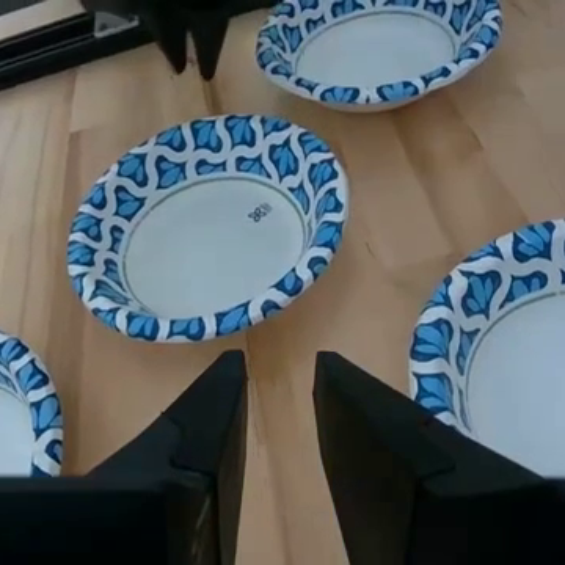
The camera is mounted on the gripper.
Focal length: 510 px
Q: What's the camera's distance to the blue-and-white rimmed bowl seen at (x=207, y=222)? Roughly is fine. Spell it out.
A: thirty-six centimetres
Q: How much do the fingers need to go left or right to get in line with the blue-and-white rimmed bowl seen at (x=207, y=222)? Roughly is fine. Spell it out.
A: four centimetres to the left
